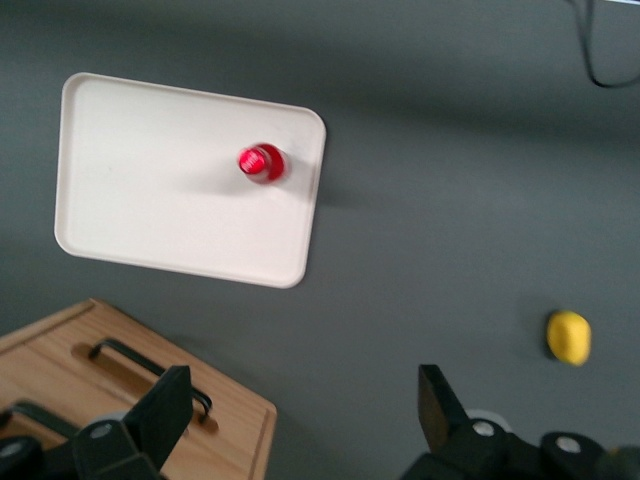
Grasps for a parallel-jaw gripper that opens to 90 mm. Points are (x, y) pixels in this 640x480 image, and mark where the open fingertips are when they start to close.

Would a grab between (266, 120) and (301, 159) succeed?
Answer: No

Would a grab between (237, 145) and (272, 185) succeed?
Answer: Yes

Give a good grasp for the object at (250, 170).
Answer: [[254, 188], [272, 140]]

